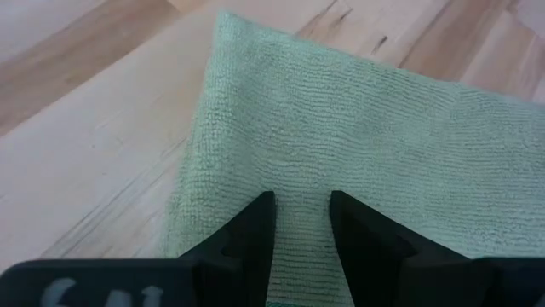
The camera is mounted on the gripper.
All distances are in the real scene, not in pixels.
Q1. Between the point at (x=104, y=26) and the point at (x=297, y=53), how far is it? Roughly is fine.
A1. 9cm

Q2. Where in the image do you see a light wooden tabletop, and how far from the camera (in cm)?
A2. (x=94, y=137), 10cm

